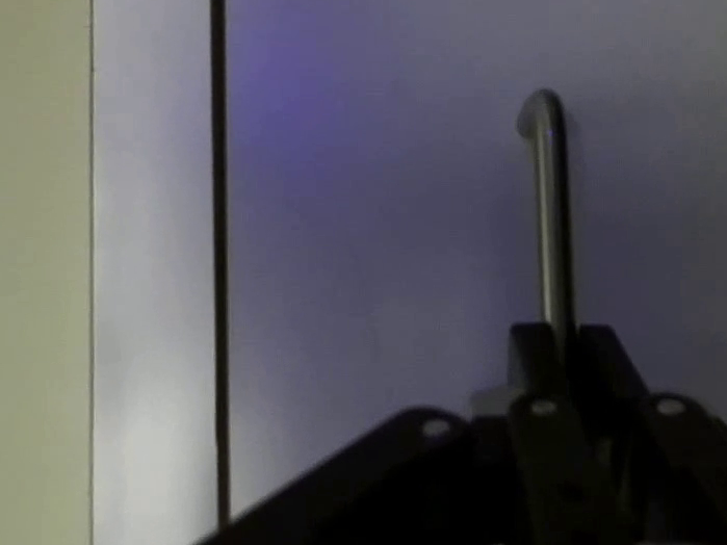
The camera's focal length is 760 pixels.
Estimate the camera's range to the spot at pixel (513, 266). Approx. 18.9 centimeters
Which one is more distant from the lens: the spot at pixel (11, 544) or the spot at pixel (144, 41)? The spot at pixel (11, 544)
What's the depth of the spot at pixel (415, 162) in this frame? Approx. 19.7 centimeters
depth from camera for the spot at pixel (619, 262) Approx. 18.2 centimeters
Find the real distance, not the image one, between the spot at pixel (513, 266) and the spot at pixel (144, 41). Approx. 14.0 centimeters
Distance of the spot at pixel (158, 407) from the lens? Approx. 22.8 centimeters
